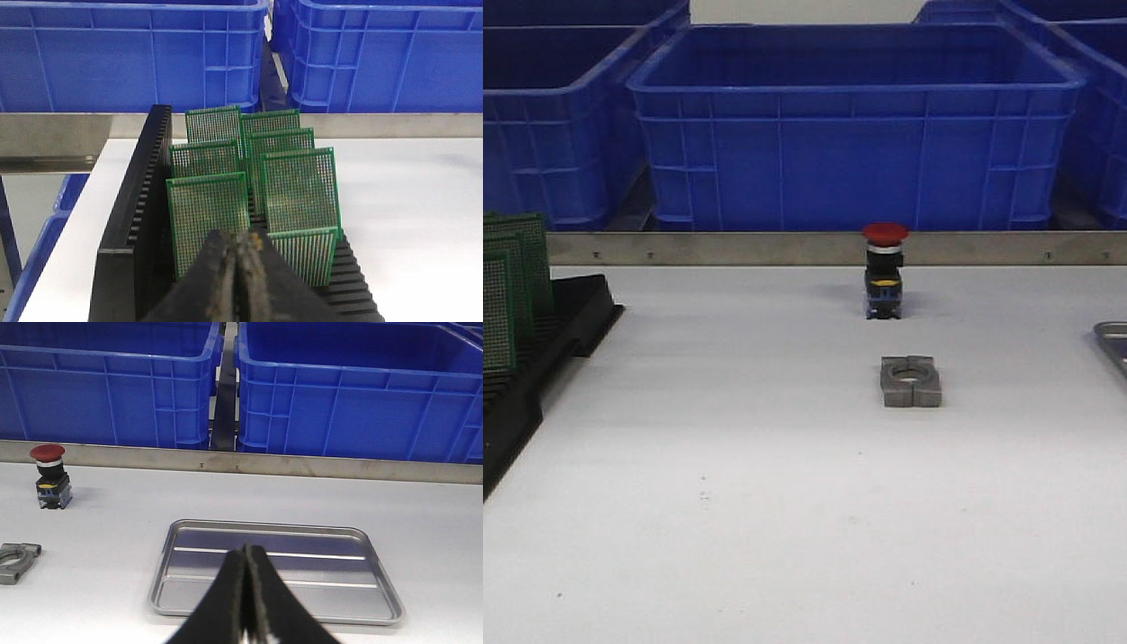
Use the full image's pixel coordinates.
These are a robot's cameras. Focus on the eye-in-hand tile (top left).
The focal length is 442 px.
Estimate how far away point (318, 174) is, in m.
0.359
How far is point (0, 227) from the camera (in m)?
0.761
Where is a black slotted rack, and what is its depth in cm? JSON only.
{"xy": [131, 223], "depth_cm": 26.8}
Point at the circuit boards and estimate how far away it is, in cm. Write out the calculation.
Pixel: (208, 219)
Edges: (172, 228), (249, 220)
Size in pixels = sqrt((249 - 172)^2 + (228 - 220)^2) = 77 px
Actual size ≈ 5.8 cm
Depth = focal length * actual size / size in pixels = 442 * 5.8 / 77 = 33.3 cm
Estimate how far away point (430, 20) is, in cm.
53.4
